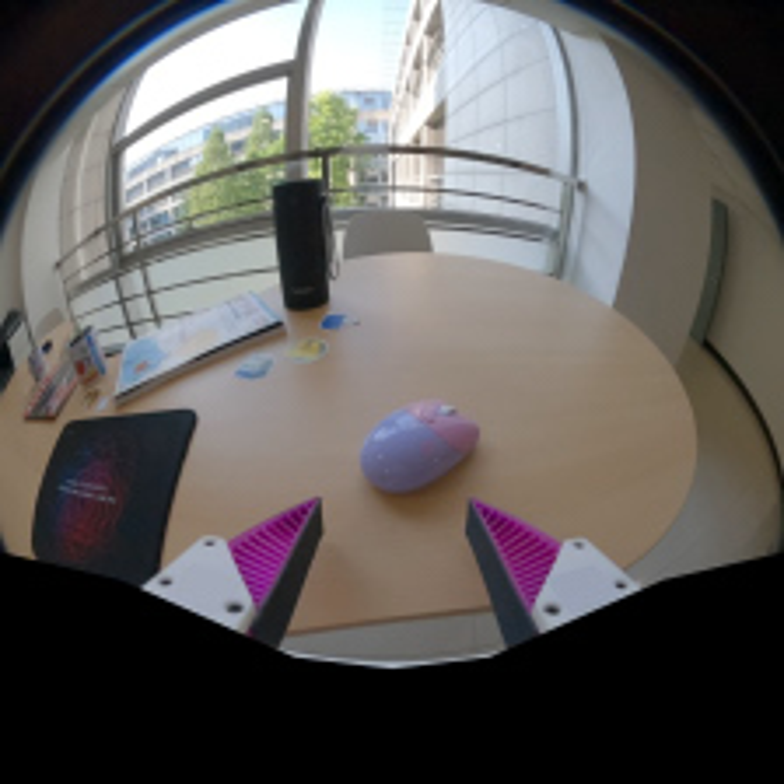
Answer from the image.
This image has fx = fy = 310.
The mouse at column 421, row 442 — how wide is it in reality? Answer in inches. 2.2
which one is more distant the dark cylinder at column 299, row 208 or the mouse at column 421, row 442 dark cylinder
